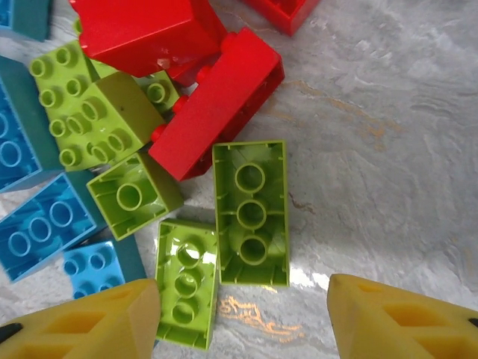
<question>The red lego at (234,87) length (centimeters)? Tell me briefly.</question>
<answer>About 6.3 cm, I think.</answer>
<question>what is distance between the red lego at (234,87) and the lime green brick at (249,168)
(Unit: centimeters) Tell me briefly.</question>
<answer>3.6 cm or so.</answer>
<question>How far into the scene is the red lego at (234,87), counting from the camera (centimeters)? Answer in a sentence.</question>
<answer>The depth is 11.3 cm.</answer>
<question>how wide would u say the lime green brick at (249,168) is
(Unit: centimeters) Answer in a sentence.</question>
<answer>I'd estimate 3.1 cm.</answer>
<question>how long the lime green brick at (249,168) is (centimeters)? Answer in a sentence.</question>
<answer>I'd put the lime green brick at (249,168) at 6.3 cm.</answer>
